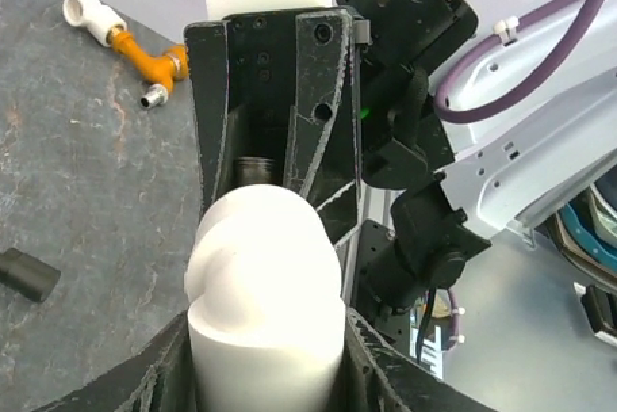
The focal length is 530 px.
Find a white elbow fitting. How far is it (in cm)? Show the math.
Position in the image: (263, 270)
Edges: (190, 336), (345, 320)
Span in the image = sqrt((345 - 190)^2 + (336 - 320)^2) = 156 px
True span: about 3.5 cm
Distance from the camera = focal length * true span / span in the image = 530 * 3.5 / 156 = 11.9 cm
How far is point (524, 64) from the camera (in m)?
0.334
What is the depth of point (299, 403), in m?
0.115
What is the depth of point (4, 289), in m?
0.402
